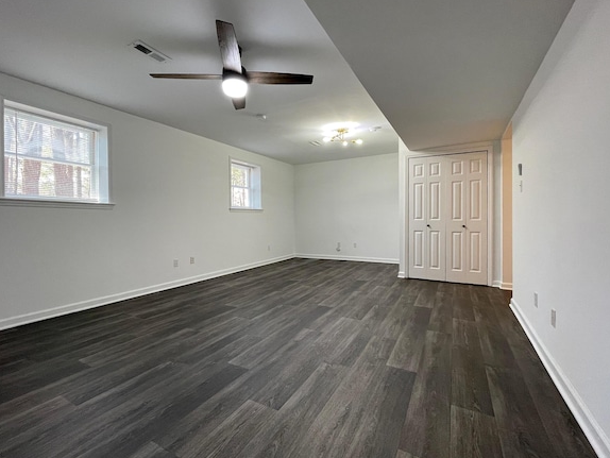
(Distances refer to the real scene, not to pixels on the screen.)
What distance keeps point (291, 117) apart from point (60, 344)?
3.58 m

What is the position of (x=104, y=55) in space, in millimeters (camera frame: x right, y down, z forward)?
(-1744, -1509, 2385)

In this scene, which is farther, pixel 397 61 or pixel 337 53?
pixel 337 53

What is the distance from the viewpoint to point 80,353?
2.29 meters

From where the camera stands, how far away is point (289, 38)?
216cm

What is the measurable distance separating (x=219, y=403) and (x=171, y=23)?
2569mm

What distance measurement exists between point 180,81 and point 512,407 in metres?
3.72

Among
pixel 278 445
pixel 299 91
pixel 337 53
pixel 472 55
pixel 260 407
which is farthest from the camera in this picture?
pixel 299 91

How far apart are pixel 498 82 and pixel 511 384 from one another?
7.53 ft

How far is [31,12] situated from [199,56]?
109 cm

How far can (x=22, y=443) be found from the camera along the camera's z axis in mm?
1358

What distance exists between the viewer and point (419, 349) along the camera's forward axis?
2334 millimetres

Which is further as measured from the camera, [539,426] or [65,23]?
[65,23]

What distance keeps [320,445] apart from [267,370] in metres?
0.77

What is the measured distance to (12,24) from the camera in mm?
1973

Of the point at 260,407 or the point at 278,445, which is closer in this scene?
the point at 278,445

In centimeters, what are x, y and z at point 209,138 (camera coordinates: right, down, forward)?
(-173, -164, 504)

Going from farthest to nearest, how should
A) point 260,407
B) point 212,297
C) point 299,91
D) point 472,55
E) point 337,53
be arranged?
point 212,297 > point 299,91 > point 337,53 > point 472,55 > point 260,407

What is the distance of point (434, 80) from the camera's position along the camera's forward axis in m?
2.31

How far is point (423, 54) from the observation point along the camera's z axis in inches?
76.2

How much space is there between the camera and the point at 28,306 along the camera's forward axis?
2923mm

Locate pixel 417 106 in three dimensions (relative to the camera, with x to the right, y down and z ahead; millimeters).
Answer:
(1152, -1261, 2897)

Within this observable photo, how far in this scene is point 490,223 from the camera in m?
4.36
